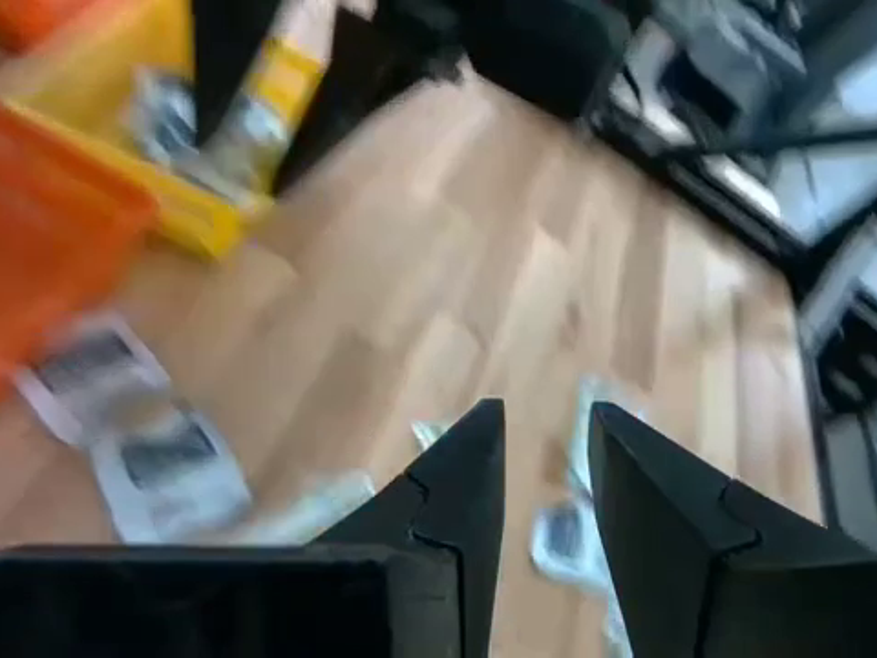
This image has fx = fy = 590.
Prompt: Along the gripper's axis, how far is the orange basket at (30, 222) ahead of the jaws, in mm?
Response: About 182 mm

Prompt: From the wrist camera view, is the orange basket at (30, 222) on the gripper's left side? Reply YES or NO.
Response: YES

